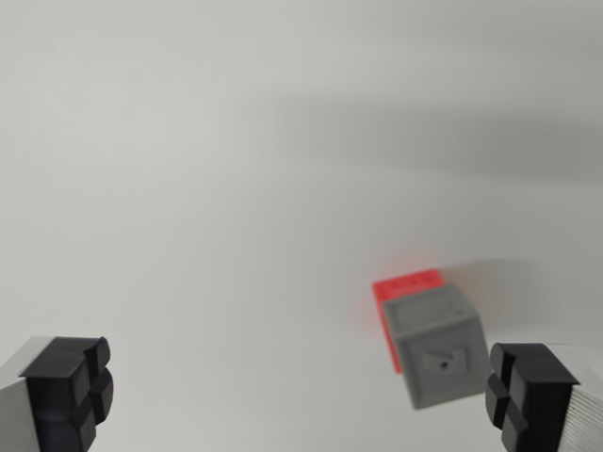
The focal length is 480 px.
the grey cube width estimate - 53 millimetres
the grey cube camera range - 293 millimetres
